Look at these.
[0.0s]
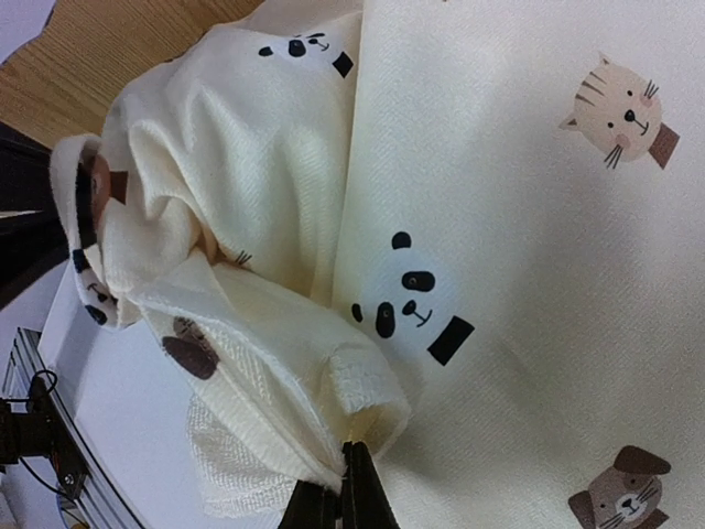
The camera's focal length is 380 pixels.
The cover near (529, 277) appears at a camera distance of 3.7 inches.
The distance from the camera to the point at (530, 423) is 3.4 inches.
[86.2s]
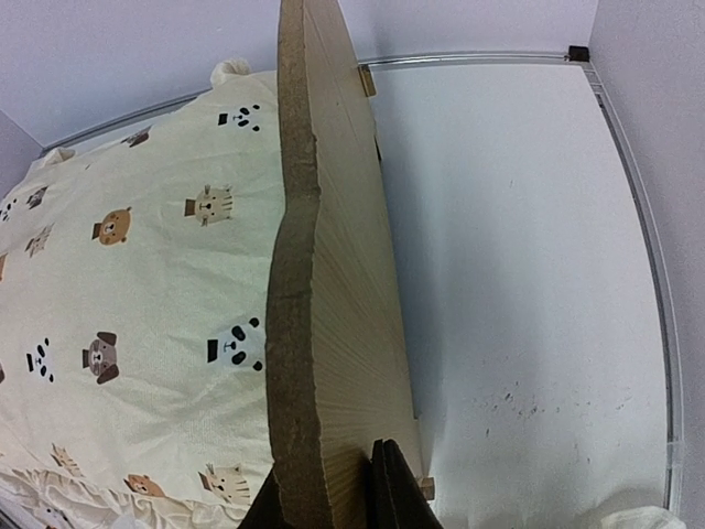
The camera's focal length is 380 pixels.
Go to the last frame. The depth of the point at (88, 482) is 7.2 inches.
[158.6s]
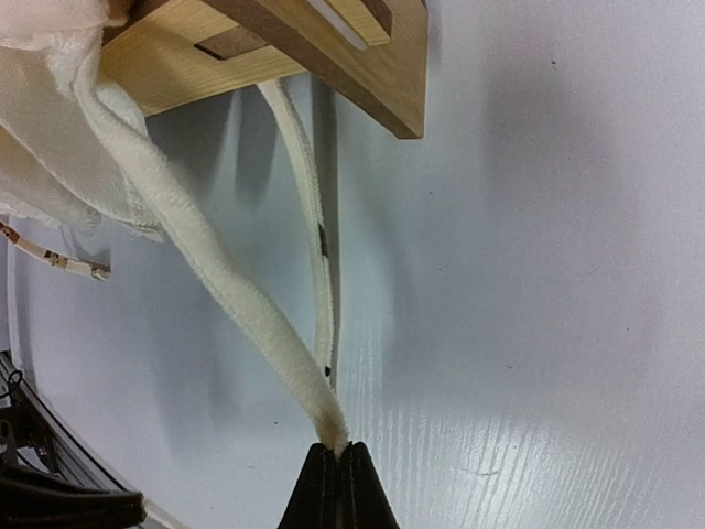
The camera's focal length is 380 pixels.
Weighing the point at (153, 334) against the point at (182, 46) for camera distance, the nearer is the point at (182, 46).
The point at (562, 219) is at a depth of 4.7 inches.
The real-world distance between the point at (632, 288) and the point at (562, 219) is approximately 1.4 inches.
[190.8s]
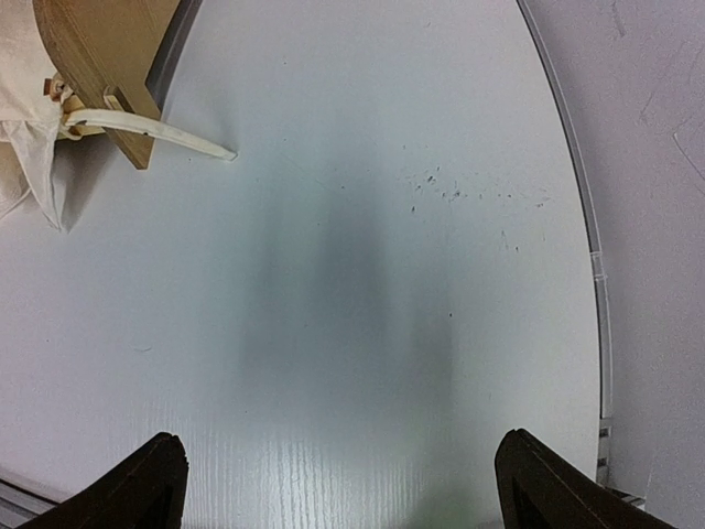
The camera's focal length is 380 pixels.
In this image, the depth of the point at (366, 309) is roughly 10.9 inches.
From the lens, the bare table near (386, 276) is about 11.2 inches away.
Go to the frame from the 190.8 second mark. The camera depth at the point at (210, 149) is 11.0 inches.
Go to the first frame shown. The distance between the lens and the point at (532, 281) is 3.6 inches.
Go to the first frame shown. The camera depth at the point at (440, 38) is 4.0 inches.
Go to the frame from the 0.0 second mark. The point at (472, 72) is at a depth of 3.9 inches.
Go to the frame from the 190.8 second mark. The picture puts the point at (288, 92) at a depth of 12.8 inches.
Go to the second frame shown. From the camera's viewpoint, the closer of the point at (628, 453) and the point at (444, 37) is the point at (628, 453).
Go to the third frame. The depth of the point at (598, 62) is 4.2 inches.
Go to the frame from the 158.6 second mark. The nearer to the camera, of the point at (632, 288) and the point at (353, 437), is the point at (632, 288).
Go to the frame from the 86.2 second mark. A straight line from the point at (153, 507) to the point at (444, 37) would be 23.6 inches long.
